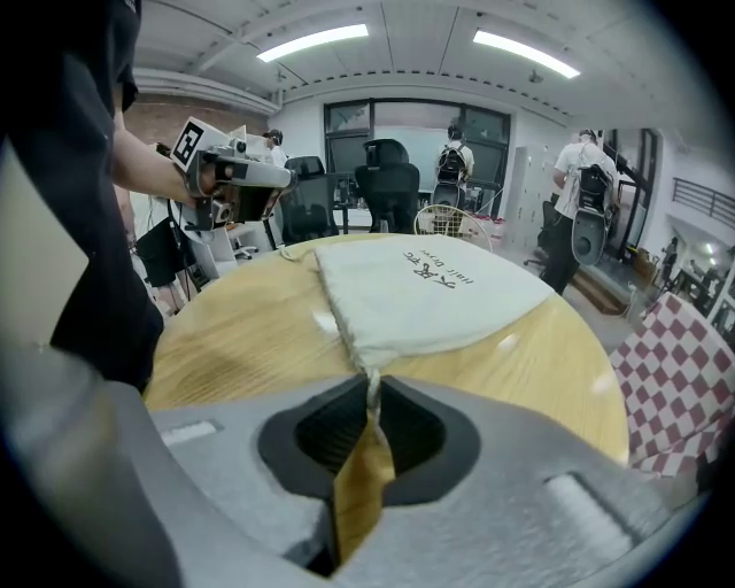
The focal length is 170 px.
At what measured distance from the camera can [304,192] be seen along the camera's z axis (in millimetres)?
1388

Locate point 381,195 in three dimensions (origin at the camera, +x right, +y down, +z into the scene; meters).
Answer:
(0.071, -0.622, 1.087)

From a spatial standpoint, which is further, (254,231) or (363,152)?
(363,152)

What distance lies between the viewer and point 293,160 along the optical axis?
124.3 cm

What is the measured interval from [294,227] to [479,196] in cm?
361.2

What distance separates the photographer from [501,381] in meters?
0.117

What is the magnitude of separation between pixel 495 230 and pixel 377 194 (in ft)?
8.824

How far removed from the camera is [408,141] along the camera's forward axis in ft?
9.142

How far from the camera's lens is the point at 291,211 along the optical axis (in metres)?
1.424

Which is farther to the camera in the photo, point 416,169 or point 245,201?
point 416,169

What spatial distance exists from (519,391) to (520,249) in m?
3.896

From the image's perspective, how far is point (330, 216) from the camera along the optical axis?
148.3cm

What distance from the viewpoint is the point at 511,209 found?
99.97 inches

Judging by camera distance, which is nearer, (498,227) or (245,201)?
(245,201)

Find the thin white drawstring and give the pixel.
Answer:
(372, 384)

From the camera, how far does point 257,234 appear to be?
2586mm

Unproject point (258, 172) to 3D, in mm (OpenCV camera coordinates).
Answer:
(-135, -139, 165)

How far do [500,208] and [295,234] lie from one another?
3.821 m
